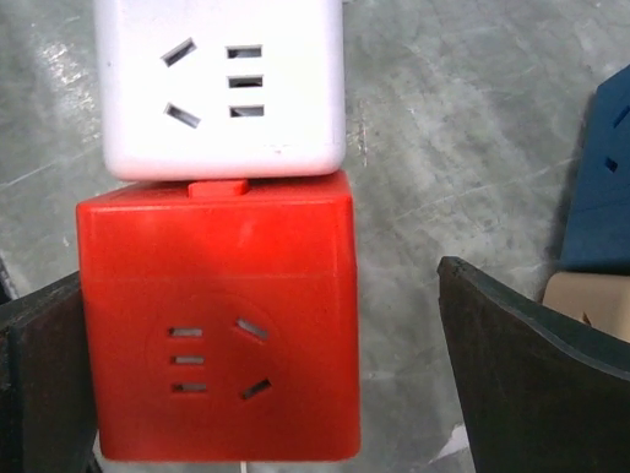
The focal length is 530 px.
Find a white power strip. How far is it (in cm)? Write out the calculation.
Location: (220, 43)
Endpoints: (97, 51), (342, 42)
Size in the image = √((342 − 97)² + (51 − 42)²) = 245 px
True size ≈ 5.4 cm
Depth = focal length × true size ÷ size in the image = 530 × 5.4 ÷ 245 = 11.7 cm
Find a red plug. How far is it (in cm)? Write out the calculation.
Location: (220, 257)
Endpoints: (212, 181), (231, 461)
Size in the image = √((231 − 212)² + (461 − 181)²) = 281 px
True size ≈ 6.0 cm
Depth = focal length × true size ÷ size in the image = 530 × 6.0 ÷ 281 = 11.3 cm
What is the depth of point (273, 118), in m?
0.116
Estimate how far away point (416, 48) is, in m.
0.172
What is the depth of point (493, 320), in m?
0.106
